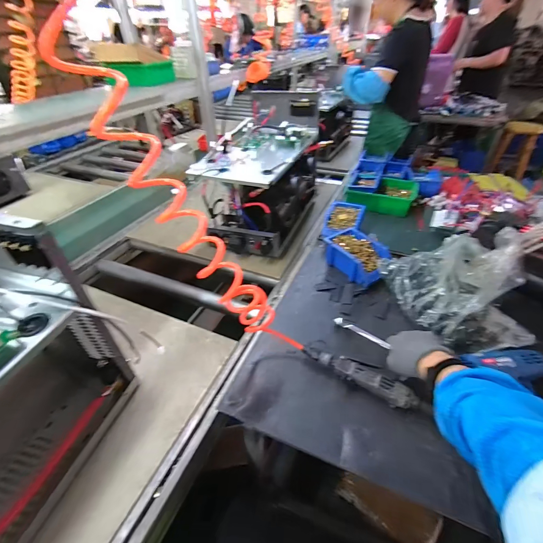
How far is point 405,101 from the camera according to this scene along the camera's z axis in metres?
1.396

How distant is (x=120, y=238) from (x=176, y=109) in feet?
4.496

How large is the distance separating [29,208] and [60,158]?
2.462 feet

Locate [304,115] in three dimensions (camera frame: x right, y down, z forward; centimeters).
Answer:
(11.7, -55.3, 104.2)

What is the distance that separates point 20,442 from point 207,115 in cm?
132.9

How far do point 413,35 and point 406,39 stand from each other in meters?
0.028

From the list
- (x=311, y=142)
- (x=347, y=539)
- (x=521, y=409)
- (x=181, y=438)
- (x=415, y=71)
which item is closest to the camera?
(x=521, y=409)

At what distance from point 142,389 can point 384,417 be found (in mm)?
474

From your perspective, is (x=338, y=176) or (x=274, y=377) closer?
(x=274, y=377)

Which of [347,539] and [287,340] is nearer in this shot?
[287,340]

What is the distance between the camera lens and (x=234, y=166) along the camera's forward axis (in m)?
0.852

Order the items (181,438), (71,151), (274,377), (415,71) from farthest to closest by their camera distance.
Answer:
(71,151) → (415,71) → (274,377) → (181,438)

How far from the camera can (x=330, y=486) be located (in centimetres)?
101.4

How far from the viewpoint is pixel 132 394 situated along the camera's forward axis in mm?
587

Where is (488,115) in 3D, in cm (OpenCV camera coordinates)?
(150.9, -108.7, 204.6)

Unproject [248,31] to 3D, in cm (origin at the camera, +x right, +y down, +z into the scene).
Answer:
(-15.6, -163.4, 200.6)

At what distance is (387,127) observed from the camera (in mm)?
1446

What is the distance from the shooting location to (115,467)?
49.2 cm

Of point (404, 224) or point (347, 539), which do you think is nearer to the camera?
point (347, 539)

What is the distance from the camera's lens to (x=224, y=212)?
91.7cm

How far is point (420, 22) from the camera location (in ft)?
3.930

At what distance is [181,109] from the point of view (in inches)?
79.17

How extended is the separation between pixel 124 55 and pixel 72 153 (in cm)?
99.1
